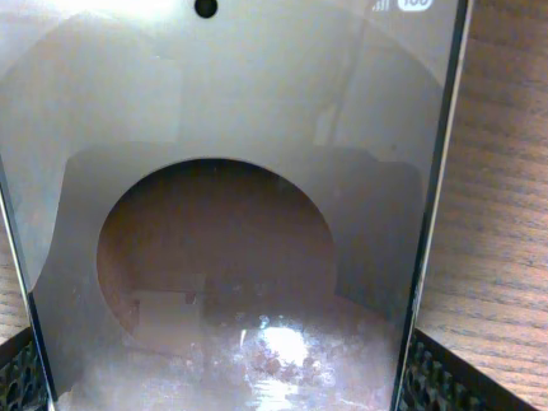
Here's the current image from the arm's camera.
Operator: Give me the depth of the point at (373, 185). (Unit: m)
Robot: Somewhere near 0.078 m.
Operator: Could you estimate how far the point at (463, 85) is from the camera, in m?
Robot: Looks like 0.079 m.
Operator: Of the point at (422, 306) and the point at (469, 406), which has the smaller depth?
Robot: The point at (469, 406) is nearer.
Operator: Camera-to-point at (477, 162) range, in m?
Robot: I'd estimate 0.085 m.
Operator: Distance, the point at (469, 406) to the point at (463, 85), in m?
Robot: roughly 0.056 m
Operator: What is the depth value of the point at (197, 55), in m?
Robot: I'd say 0.067 m.
